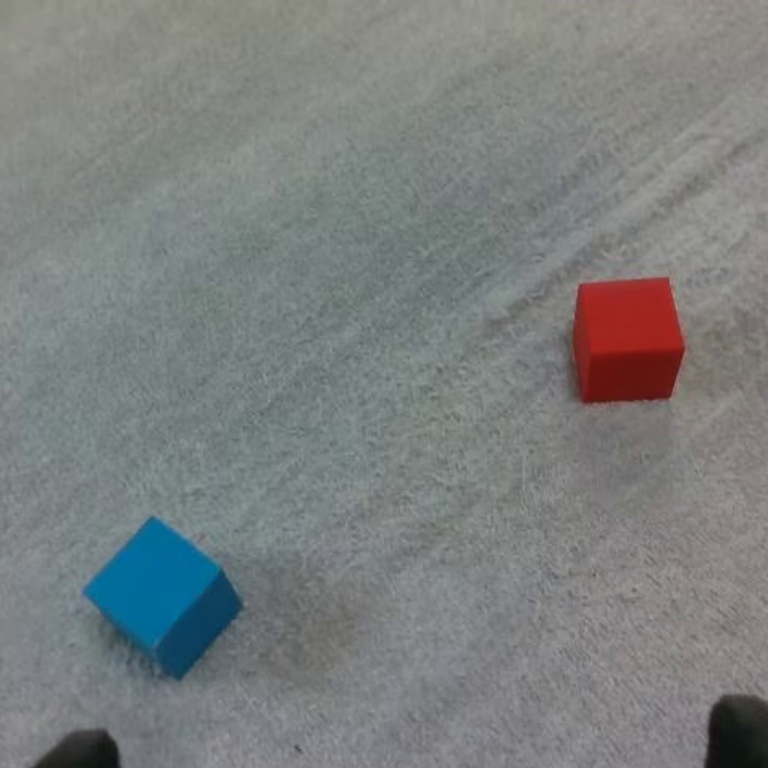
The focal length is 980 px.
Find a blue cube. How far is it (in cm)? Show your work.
Position in the image: (162, 589)
Endpoints: (129, 636), (203, 556)
Size in pixels = √((203 − 129)² + (636 − 556)²) = 109 px
True size ≈ 3.0 cm
Depth = focal length × true size ÷ size in pixels = 980 × 3.0 ÷ 109 = 27.0 cm
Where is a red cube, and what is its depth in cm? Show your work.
Position in the image: (628, 339)
Endpoints: (623, 282), (632, 399)
Size in pixels = √((632 − 623)² + (399 − 282)²) = 117 px
True size ≈ 3.9 cm
Depth = focal length × true size ÷ size in pixels = 980 × 3.9 ÷ 117 = 32.7 cm
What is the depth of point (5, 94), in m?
0.443
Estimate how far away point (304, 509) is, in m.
0.331
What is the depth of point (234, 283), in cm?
37.9
